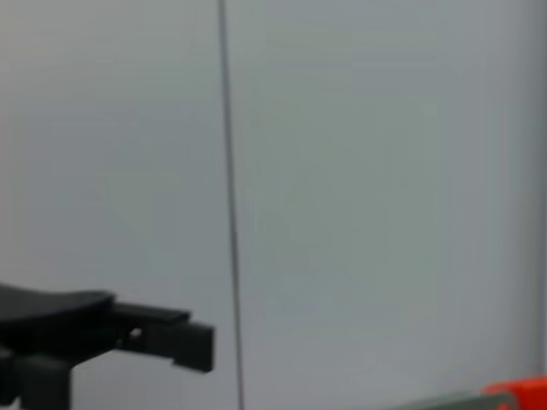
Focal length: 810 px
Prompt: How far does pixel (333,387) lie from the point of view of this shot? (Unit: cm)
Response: Roughly 79.3 cm from the viewpoint.

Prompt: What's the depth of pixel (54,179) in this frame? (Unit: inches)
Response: Roughly 27.1 in.

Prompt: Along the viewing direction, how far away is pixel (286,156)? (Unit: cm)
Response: It's roughly 73.9 cm from the lens.

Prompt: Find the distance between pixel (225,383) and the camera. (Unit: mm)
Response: Maybe 762 mm.

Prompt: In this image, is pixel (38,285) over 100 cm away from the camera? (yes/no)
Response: no

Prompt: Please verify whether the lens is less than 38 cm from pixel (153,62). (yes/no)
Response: no

